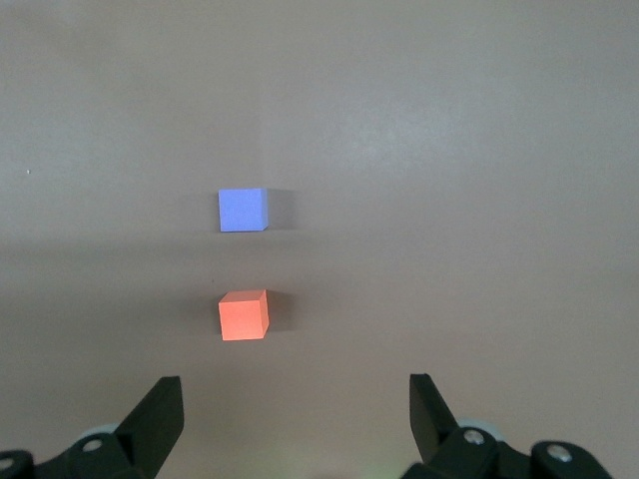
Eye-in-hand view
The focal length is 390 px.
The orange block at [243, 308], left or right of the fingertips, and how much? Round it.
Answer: About 4 inches to the left.
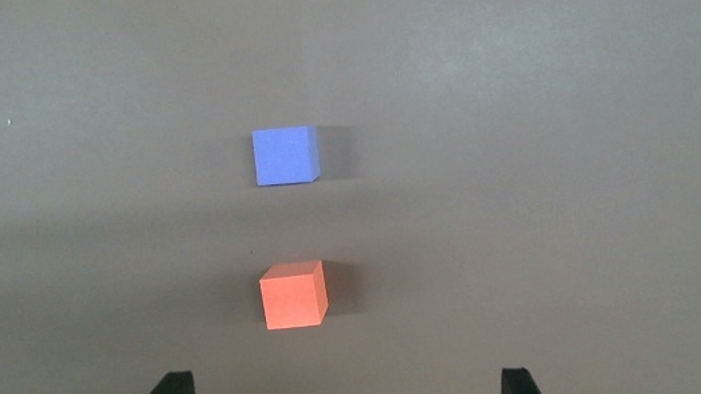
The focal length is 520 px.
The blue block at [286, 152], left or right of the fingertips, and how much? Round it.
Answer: About 3 inches to the left.
